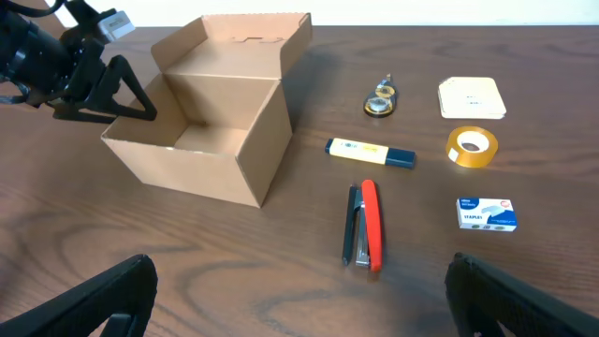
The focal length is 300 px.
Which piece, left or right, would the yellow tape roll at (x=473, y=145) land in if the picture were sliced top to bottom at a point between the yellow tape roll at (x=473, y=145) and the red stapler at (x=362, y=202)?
right
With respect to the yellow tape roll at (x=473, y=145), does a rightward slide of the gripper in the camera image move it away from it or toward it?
toward it
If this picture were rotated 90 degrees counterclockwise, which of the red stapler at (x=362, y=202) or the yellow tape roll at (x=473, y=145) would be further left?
the yellow tape roll
